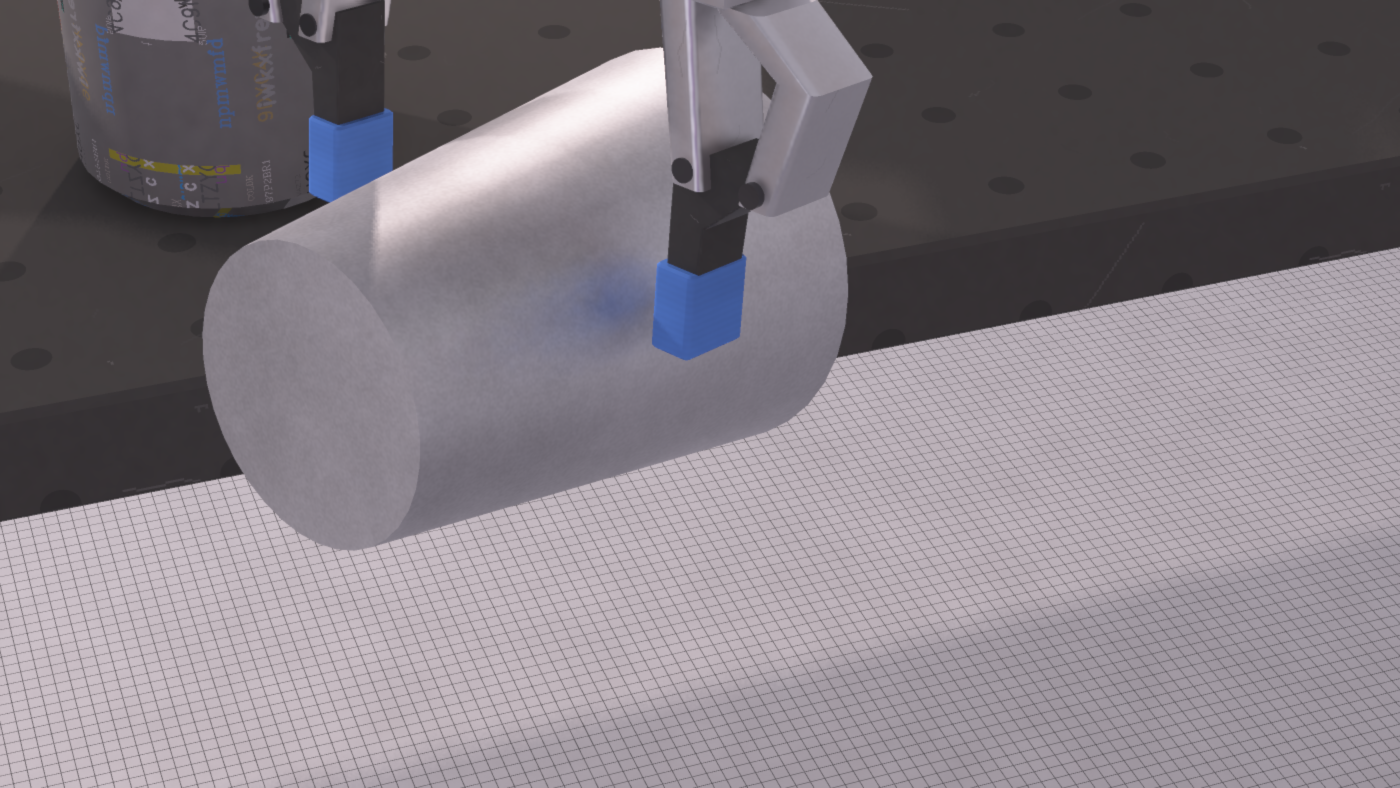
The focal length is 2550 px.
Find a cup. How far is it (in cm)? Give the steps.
Position in the image: (503, 324)
Edges: (442, 146), (608, 477)
Size in pixels = √((608 − 442)² + (477 − 146)²) = 370 px
Actual size ≈ 7.0 cm
Distance = focal length × actual size / size in pixels = 2550 × 7.0 / 370 = 48.2 cm
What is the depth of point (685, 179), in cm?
43.5
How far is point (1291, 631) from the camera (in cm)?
195.1
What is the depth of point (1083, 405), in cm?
220.5
